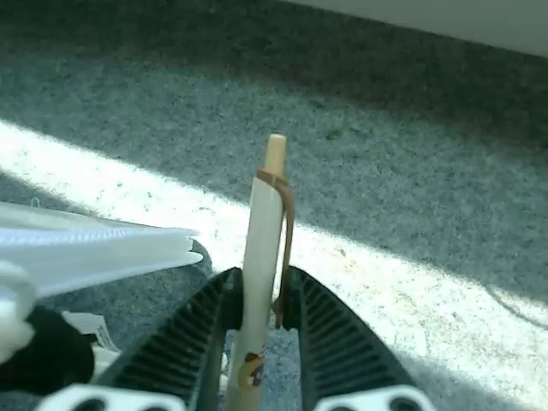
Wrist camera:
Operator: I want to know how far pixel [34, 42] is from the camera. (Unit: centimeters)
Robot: 38.2 cm
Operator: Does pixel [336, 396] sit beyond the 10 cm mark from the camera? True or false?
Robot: false
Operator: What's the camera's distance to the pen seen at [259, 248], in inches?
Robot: 4.8 in
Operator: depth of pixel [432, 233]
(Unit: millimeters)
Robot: 259 mm
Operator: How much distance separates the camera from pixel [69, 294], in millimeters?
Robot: 247 mm
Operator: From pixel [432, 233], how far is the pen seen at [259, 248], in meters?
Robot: 0.174 m
